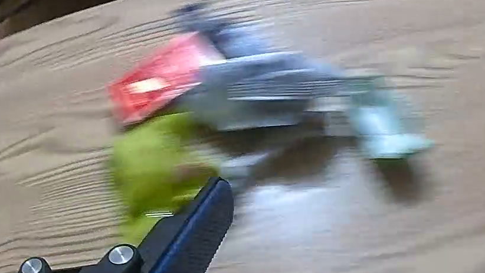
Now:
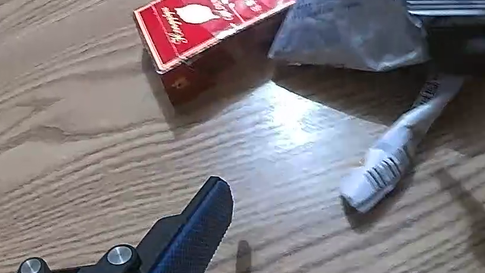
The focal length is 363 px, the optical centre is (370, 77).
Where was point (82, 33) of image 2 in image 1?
[77, 80]
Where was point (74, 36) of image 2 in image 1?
[71, 82]
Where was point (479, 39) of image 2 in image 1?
moved
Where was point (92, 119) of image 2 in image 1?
[79, 140]
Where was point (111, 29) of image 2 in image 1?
[96, 81]
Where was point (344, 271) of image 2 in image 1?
hidden
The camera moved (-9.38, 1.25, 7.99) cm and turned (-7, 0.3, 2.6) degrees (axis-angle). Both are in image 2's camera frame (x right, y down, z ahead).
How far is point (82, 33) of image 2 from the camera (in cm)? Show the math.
Same point in image 1: (77, 80)
Lens distortion: too large to triangulate
Depth: about 18.1 cm
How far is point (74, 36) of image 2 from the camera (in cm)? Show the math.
Same point in image 1: (71, 82)
Lens distortion: too large to triangulate
Depth: about 17.9 cm
